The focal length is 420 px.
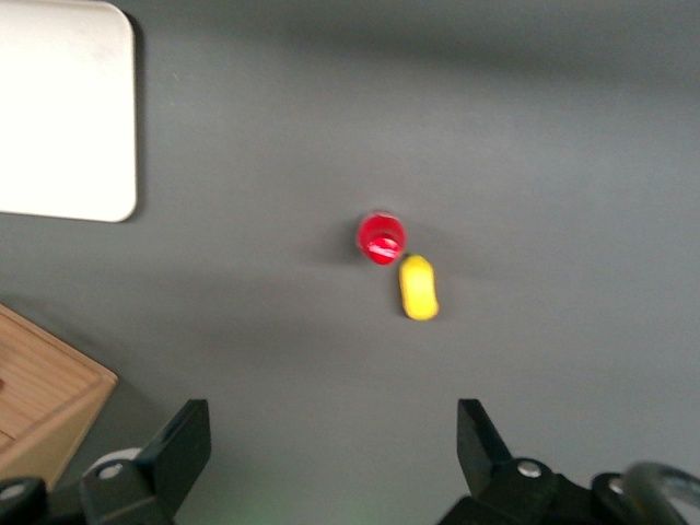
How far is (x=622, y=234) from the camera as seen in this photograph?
55.4cm

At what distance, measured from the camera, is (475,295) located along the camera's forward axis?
1.887 ft

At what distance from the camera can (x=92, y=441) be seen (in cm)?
63.3

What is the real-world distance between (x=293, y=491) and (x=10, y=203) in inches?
22.58

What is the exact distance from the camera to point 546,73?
0.515 m

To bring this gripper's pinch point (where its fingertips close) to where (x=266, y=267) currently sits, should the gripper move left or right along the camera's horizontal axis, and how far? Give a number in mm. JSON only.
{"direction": "left", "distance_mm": 110}

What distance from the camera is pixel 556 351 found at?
1.934ft

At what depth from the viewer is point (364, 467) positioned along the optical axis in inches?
24.92

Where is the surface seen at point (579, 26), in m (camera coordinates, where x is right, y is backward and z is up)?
(0.271, -0.504, 0.286)

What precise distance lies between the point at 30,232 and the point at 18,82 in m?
0.192

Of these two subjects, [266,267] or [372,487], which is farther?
[372,487]

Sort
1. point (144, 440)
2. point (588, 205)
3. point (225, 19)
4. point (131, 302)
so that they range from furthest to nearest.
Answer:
point (144, 440) > point (131, 302) > point (588, 205) > point (225, 19)

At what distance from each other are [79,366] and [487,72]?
0.656 metres

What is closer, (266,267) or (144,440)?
(266,267)

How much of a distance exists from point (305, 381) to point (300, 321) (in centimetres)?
9.1

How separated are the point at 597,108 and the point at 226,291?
0.536 meters

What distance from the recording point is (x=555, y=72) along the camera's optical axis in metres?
0.515

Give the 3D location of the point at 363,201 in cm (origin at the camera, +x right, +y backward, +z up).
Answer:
(1.1, -55.2, 8.0)

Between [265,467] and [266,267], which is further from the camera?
[265,467]

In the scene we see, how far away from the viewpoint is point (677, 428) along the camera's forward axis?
611 mm

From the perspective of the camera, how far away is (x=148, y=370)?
60.7 cm

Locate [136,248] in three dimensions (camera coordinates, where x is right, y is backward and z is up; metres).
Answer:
(-0.298, -0.571, 0.020)

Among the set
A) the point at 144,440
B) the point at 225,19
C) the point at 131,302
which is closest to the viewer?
the point at 225,19

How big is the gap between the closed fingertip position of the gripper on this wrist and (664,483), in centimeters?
16.3

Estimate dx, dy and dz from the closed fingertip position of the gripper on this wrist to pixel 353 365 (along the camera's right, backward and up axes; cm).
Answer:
(0.8, -44.5, -9.3)

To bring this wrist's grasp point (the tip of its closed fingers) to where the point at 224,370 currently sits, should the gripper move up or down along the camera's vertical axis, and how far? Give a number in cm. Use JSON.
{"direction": "down", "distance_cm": 10.1}

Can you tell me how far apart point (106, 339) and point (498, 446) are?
63.1 centimetres
